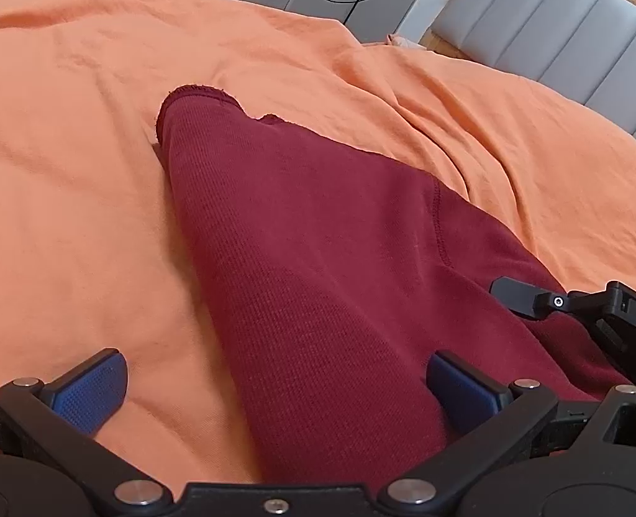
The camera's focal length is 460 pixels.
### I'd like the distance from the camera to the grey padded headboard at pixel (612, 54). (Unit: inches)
approximately 37.9in

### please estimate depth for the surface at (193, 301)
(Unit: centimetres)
approximately 16.7cm

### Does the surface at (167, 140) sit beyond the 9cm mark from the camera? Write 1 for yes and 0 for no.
1

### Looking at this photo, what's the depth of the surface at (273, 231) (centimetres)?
approximately 17.5cm

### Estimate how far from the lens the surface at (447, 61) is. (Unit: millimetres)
approximately 656mm

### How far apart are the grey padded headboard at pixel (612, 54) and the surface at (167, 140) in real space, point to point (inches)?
approximately 48.7in

